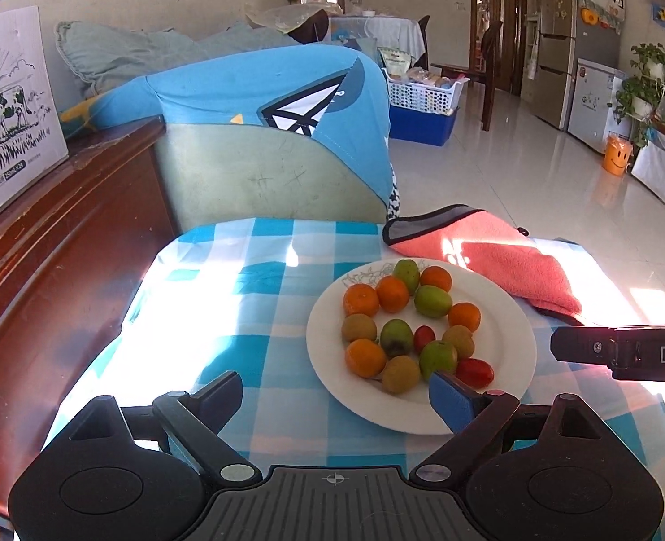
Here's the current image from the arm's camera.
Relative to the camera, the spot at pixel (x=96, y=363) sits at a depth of 26 cm.
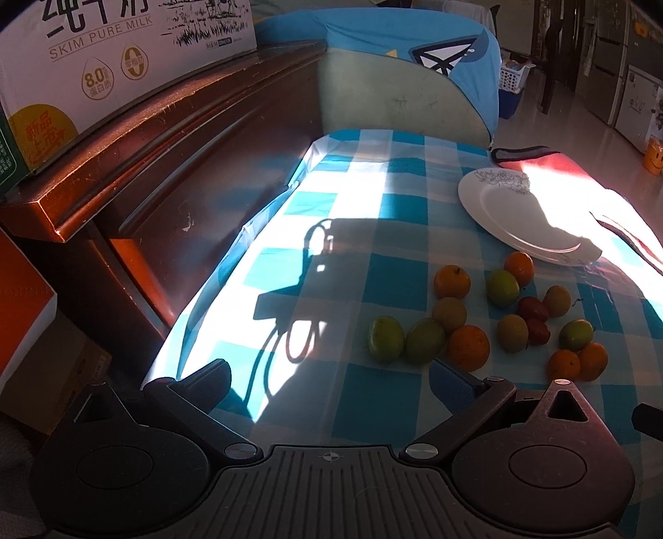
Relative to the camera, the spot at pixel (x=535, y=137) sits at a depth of 129 cm.
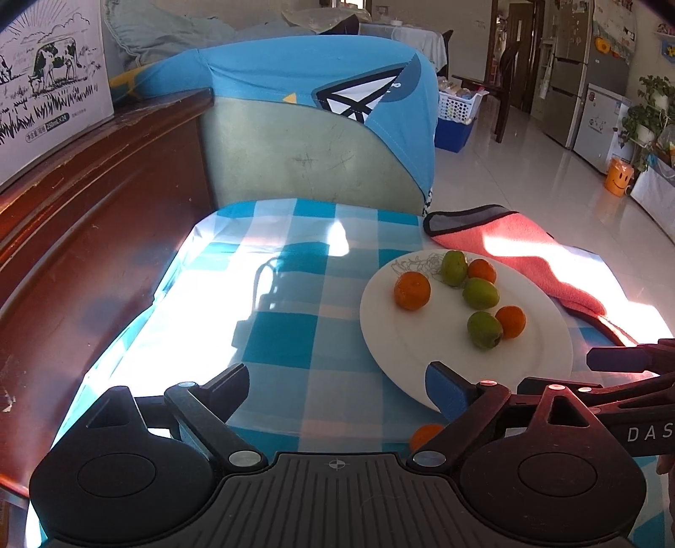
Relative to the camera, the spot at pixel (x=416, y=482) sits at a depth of 5 cm.
